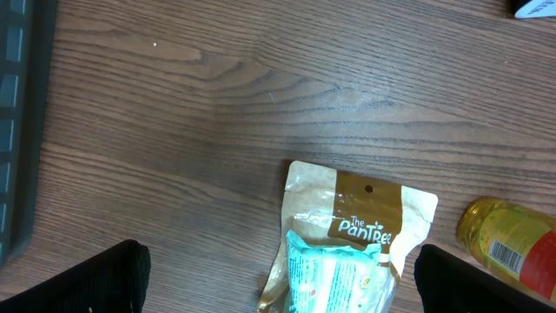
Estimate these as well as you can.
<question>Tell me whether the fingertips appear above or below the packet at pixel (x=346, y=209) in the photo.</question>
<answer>Below.</answer>
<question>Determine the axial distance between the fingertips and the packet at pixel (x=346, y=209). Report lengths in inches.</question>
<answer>Roughly 5.1 inches.</answer>
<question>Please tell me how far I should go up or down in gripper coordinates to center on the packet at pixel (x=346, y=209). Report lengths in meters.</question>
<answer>0.075 meters down.</answer>
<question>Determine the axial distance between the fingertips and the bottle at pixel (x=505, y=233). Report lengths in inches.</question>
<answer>Roughly 4.4 inches.</answer>
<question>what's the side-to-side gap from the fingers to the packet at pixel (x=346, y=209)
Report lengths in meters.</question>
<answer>0.059 meters right.</answer>
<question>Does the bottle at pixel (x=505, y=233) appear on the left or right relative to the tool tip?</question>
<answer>Right.</answer>
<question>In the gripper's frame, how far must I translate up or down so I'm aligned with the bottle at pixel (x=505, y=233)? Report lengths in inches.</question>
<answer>3.4 inches down.</answer>
